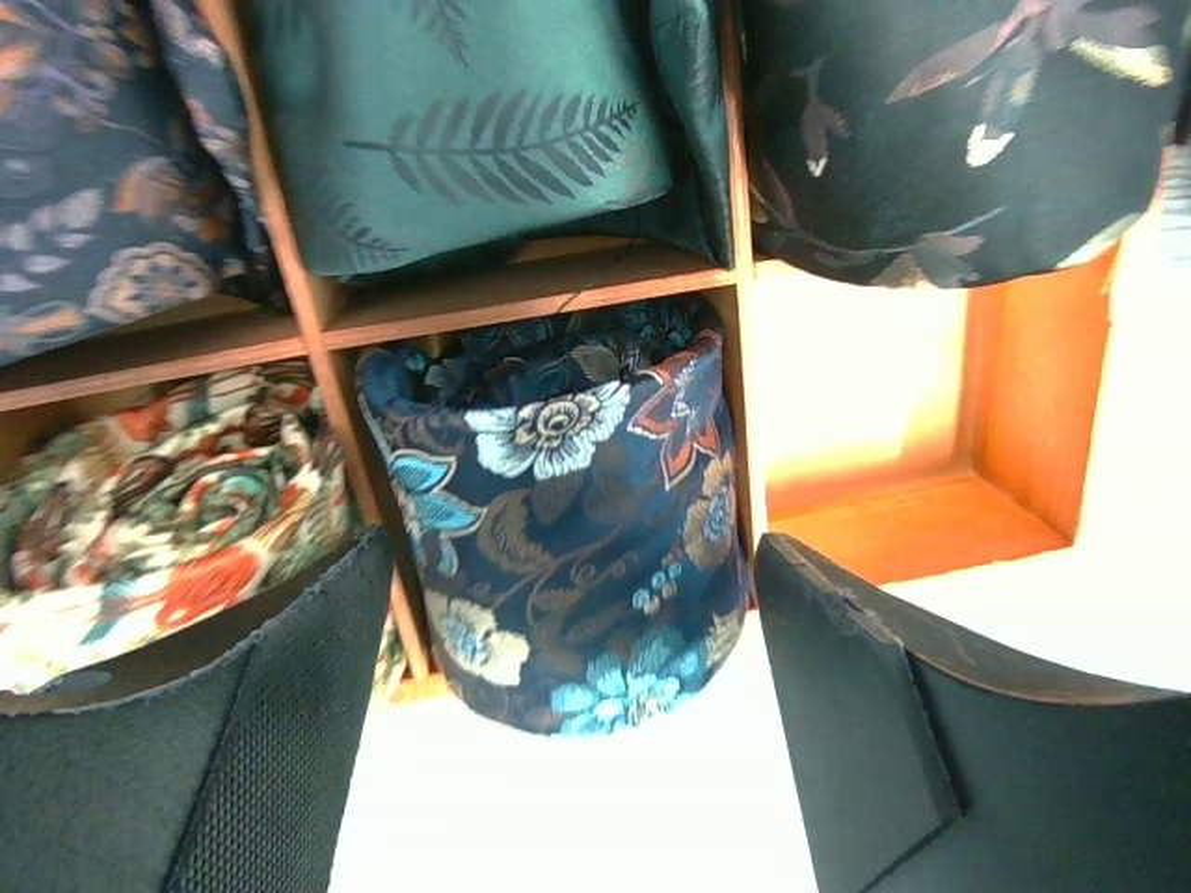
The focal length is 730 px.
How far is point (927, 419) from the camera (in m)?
0.212
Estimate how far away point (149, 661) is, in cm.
8.0
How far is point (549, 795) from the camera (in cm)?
26.2
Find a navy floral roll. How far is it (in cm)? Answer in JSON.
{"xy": [568, 559], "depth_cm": 12.9}
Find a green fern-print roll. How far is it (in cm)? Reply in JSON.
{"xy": [484, 131], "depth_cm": 10.2}
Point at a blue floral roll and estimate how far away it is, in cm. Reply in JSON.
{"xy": [84, 186], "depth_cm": 11.2}
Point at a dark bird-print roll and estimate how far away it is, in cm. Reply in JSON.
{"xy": [950, 131], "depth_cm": 10.4}
